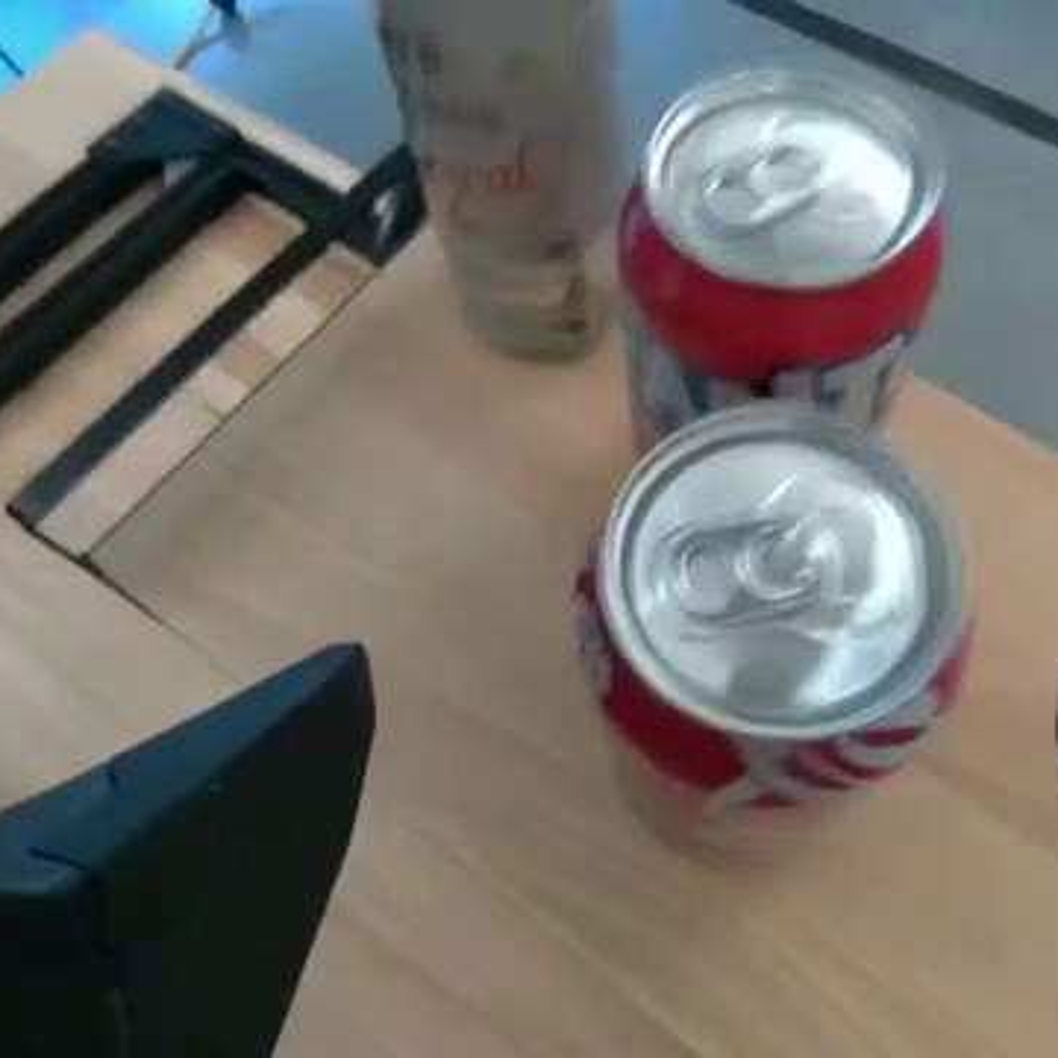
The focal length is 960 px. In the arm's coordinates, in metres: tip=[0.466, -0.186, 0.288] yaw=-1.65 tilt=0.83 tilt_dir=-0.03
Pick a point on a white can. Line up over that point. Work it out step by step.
White can: at (504, 63)
Going straight down, the gripper lands at: (743, 760)
Gap right in the image: about -0.046 m
Gap up in the image: about 0.152 m
Image right, in the arm's axes = (cos(yaw), sin(yaw)) = (cos(-1.65), sin(-1.65)) = (-0.079, -0.997)
Image up, in the arm's axes = (-sin(yaw), cos(yaw)) = (0.997, -0.079)
Move = gap right * image right + gap up * image up = -0.046 * (-0.079, -0.997) + 0.152 * (0.997, -0.079) = (0.155, 0.034) m
Goal = tip + move = (0.466, -0.186) + (0.155, 0.034) = (0.621, -0.152) m
Length of the move = sqrt(0.155^2 + 0.034^2) = 0.159 m
Lined up already (within 0.02 m)? 0.159 >= 0.02, so no
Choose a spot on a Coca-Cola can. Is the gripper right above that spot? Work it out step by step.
Coca-Cola can: at (771, 592)
Going straight down, the gripper lands at: (743, 760)
Gap right in the image: about 0.005 m
Gap up in the image: about 0.024 m
Image right, in the arm's axes = (cos(yaw), sin(yaw)) = (cos(-1.65), sin(-1.65)) = (-0.079, -0.997)
Image up, in the arm's axes = (-sin(yaw), cos(yaw)) = (0.997, -0.079)
Move = gap right * image right + gap up * image up = 0.005 * (-0.079, -0.997) + 0.024 * (0.997, -0.079) = (0.024, -0.007) m
Goal = tip + move = (0.466, -0.186) + (0.024, -0.007) = (0.490, -0.193) m
Length of the move = sqrt(0.024^2 + (-0.007)^2) = 0.025 m
Lined up (within 0.02 m)? 0.025 >= 0.02, so no
